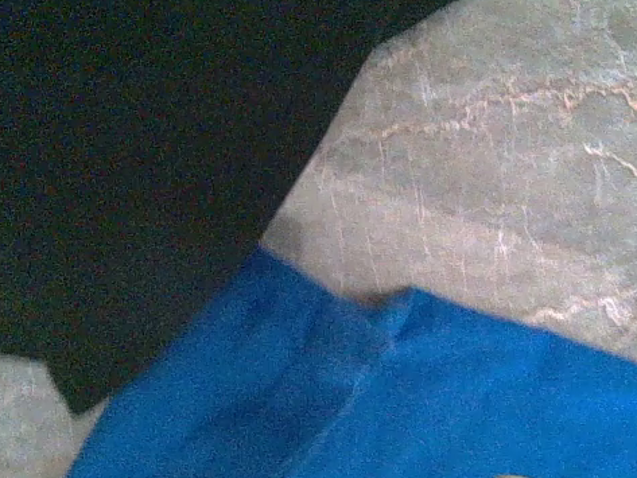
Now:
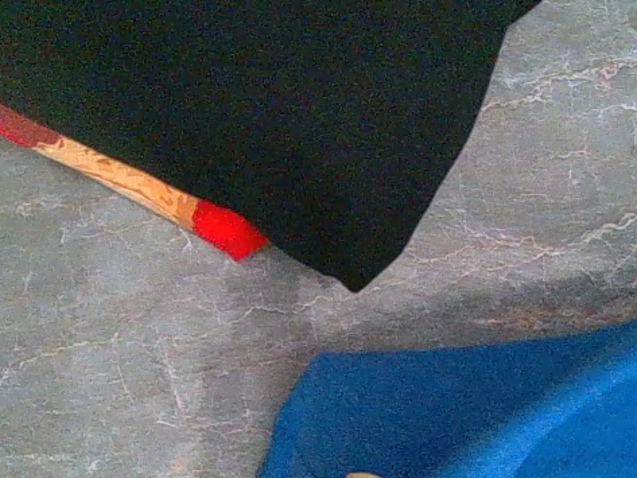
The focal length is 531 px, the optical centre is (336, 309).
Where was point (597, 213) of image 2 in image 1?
[530, 293]
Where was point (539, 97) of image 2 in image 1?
[467, 124]
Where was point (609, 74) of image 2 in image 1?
[571, 101]
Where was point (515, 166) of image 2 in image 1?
[421, 218]
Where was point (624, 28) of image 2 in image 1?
[600, 37]
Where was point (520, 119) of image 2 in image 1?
[436, 152]
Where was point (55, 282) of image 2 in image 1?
out of view
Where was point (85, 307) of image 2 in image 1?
out of view
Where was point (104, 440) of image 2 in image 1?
out of view
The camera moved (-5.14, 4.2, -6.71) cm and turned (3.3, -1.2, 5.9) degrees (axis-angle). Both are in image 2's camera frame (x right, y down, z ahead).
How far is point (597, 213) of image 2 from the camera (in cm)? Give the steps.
In image 1: (530, 293)
Lens distortion: small
Corrected for the turn = (530, 293) rotated by (-3.3, 1.2, -5.9) degrees = (541, 303)
Parallax in y = 303 - 213 = 90 px
Pixels from centre = 303 - 309 = -6 px
Depth = (focal length * move down - pixels from centre * move ahead) / parallax = (531 * 4.2 - (-6) * (-6.71)) / 90 = (2230.2 - 40.26) / 90 = 2189.94 / 90 = 24.3 cm
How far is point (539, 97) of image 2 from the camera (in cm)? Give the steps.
In image 1: (467, 124)
Lens distortion: small
Corrected for the turn = (467, 124) rotated by (-3.3, 1.2, -5.9) degrees = (458, 144)
Parallax in x = 458 - 539 = -81 px
Pixels from centre = 458 - 336 = 122 px
Depth = (focal length * move right - pixels from centre * move ahead) / parallax = (531 * (-5.14) - 122 * (-6.71)) / (-81) = (-2729.34 - (-818.62)) / (-81) = -1910.72 / (-81) = 23.6 cm
